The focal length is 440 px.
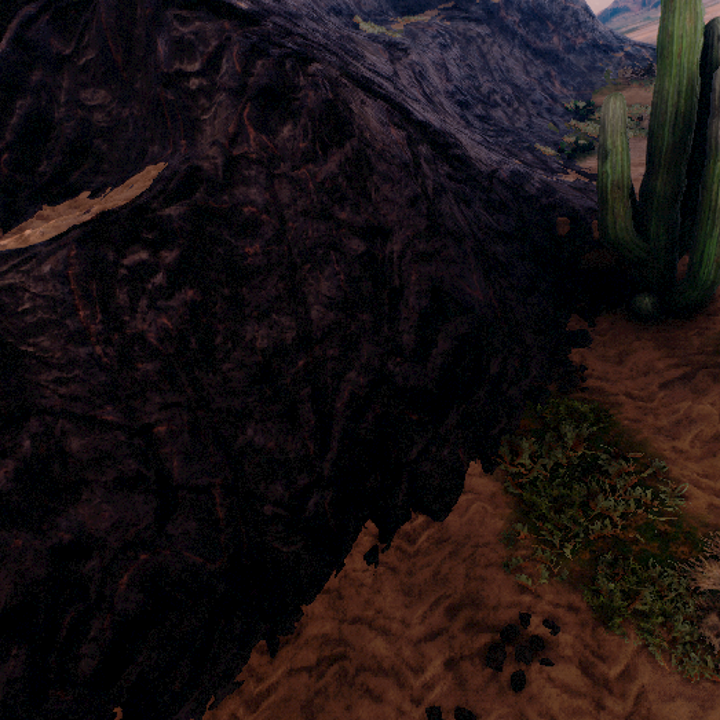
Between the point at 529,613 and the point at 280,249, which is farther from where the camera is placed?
the point at 280,249

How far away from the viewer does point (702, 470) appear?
13.5ft

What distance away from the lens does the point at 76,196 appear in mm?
5142

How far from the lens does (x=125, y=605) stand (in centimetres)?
388

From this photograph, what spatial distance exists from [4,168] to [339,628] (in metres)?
6.34

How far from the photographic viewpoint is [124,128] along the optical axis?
540cm

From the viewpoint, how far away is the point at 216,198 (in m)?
4.62

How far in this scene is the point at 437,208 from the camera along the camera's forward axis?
576 cm

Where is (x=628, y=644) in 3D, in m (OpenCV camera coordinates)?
(1.95, 2.08, 3.19)

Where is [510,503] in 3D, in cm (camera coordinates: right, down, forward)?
(154, 148, 453)

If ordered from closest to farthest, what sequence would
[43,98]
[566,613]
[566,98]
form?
[566,613] < [43,98] < [566,98]

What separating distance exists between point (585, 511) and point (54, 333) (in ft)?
16.9

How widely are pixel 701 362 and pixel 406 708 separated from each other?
4.96 m

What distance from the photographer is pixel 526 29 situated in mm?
17045

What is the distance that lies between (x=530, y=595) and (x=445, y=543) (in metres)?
0.91

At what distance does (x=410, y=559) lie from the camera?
434 cm

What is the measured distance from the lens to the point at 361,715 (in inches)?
132

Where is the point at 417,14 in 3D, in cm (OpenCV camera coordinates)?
(219, -1319, 1713)

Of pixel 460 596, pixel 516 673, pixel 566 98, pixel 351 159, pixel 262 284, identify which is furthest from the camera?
pixel 566 98

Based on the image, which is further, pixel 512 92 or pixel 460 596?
pixel 512 92

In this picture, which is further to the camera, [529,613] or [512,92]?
[512,92]

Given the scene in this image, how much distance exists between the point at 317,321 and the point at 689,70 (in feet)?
15.7

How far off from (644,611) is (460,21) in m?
19.2
